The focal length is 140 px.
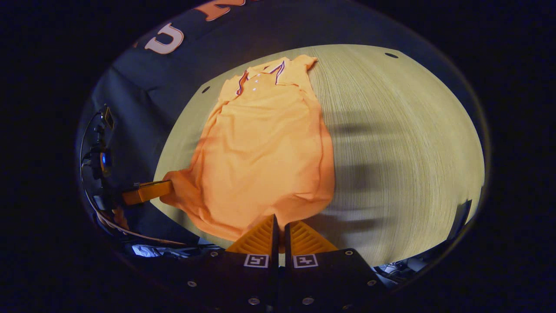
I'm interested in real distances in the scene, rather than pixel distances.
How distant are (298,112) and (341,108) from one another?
75mm

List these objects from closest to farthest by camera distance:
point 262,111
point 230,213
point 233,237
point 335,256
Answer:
point 335,256
point 233,237
point 230,213
point 262,111

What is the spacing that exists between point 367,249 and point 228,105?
16.71 inches

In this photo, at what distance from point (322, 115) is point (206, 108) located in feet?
1.31

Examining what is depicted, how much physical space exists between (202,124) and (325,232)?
427 mm

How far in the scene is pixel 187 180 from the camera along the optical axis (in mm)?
242

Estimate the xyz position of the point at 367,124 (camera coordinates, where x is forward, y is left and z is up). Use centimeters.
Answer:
(17.2, -13.3, 6.1)

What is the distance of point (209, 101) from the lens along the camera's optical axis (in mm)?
431

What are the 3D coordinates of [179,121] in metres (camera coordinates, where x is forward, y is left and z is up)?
(0.500, 0.457, 0.202)

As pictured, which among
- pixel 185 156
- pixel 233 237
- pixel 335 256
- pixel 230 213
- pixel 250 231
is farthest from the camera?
pixel 185 156

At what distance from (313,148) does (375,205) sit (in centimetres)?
11.9

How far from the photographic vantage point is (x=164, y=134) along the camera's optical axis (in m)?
0.74

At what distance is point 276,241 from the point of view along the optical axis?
93 millimetres

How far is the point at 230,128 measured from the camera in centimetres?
27.5

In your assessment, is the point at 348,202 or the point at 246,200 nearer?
the point at 348,202

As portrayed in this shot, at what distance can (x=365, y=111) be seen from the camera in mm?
181

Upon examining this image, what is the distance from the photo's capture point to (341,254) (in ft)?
0.20

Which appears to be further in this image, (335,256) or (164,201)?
(164,201)

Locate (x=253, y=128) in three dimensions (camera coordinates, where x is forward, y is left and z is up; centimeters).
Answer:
(25.0, 4.8, 6.6)

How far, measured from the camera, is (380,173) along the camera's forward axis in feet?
0.46

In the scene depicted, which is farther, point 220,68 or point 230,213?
point 220,68

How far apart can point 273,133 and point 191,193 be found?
0.20 meters

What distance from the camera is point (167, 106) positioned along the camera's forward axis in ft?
2.20
